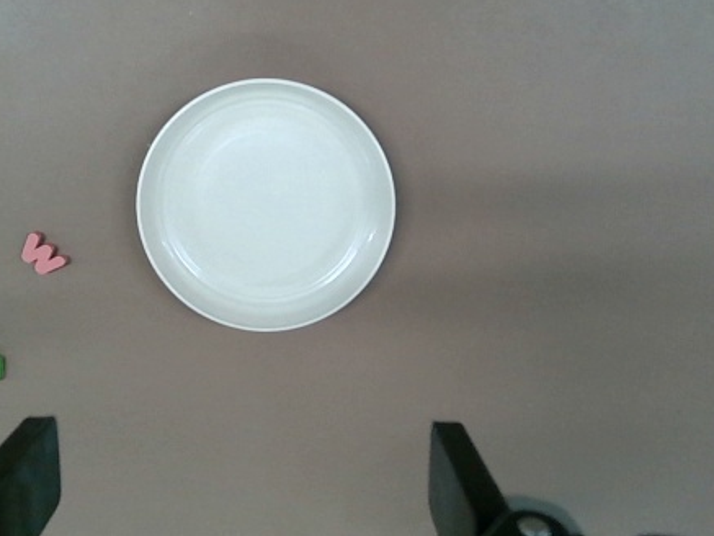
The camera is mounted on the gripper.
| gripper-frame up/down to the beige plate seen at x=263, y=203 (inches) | 0.8 up |
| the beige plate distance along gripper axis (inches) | 13.6 |
